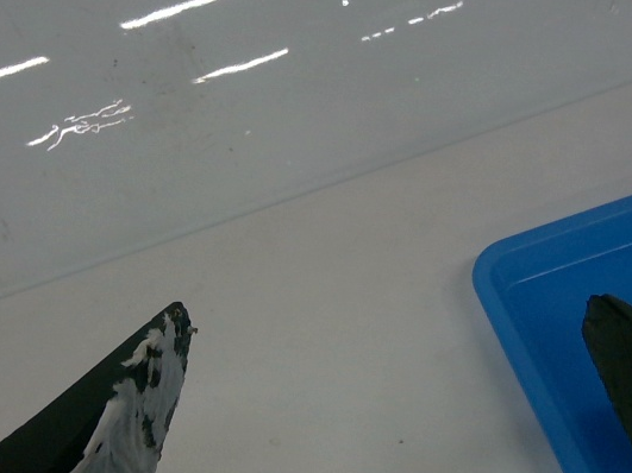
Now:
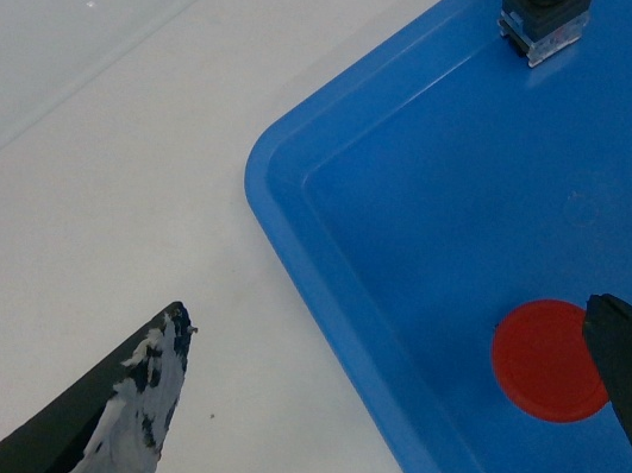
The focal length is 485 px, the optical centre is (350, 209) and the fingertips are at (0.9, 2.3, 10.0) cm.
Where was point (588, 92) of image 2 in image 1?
out of view
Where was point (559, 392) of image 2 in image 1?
out of view
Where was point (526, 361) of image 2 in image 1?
out of view
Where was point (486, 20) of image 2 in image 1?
out of view
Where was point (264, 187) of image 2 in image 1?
[488, 278]
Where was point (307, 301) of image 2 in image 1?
[513, 364]
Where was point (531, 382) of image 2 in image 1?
out of view
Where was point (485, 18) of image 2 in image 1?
out of view
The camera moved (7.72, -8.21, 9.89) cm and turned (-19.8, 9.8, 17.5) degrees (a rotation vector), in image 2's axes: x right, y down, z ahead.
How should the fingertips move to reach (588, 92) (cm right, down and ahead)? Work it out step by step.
Match in image 1: out of view, so can't triangulate
Estimated depth: about 25.5 cm
Right of the camera = (x - centre x) * depth / focal length = (588 - 350) * 25.5 / 485 = 12.5 cm
Down from the camera = (y - centre y) * depth / focal length = (92 - 209) * 25.5 / 485 = -6.2 cm
From the fingertips = (right, down, depth) - fingertips = (12.5, -6.2, 25.5) - (0.9, 2.3, 10.0) = (11.6, -8.5, 15.5) cm
Between the fingers? no
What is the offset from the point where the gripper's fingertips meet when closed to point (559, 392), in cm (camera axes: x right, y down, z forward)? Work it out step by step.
Match in image 1: out of view, so can't triangulate
Estimated depth: about 15.3 cm
Right of the camera: about 6.7 cm
Down from the camera: about 5.9 cm
From the fingertips = (right, down, depth) - fingertips = (6.7, 5.9, 15.3) - (0.9, 2.3, 10.0) = (5.8, 3.6, 5.3) cm
Between the fingers? no
